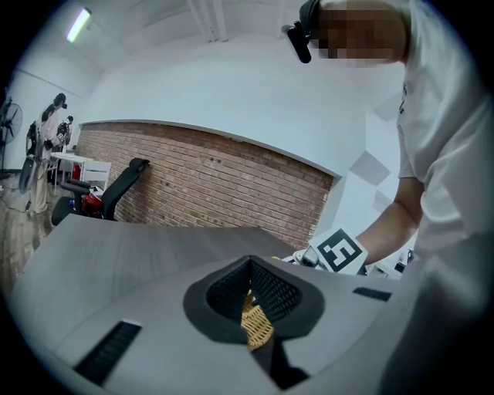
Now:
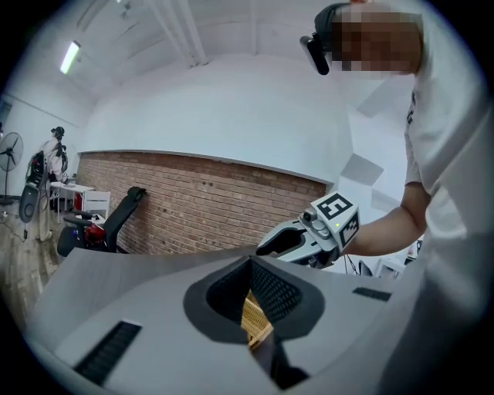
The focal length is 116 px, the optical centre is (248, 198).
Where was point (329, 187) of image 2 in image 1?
[336, 180]
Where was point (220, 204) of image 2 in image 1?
[226, 183]
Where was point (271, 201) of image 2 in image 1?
[278, 186]
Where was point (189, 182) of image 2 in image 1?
[196, 157]
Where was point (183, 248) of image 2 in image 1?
[183, 224]
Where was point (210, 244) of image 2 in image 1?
[211, 222]
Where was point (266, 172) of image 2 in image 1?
[277, 155]
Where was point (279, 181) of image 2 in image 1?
[289, 167]
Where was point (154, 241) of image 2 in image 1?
[153, 215]
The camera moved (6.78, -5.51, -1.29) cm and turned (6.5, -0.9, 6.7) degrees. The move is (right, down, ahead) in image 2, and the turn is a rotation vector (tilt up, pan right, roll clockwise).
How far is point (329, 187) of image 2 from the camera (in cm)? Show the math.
Match in image 1: (336, 180)
Lens distortion: too large to triangulate
Depth by eye ≈ 91.6 cm
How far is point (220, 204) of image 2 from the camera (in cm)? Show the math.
Match in image 1: (226, 183)
Lens distortion: small
With the camera's turn undone = (226, 183) rotated by (-6.5, 0.9, -6.7) degrees = (227, 199)
Shift in x = 227 - 220 = 7 px, too small to triangulate
Depth by eye ≈ 101.4 cm
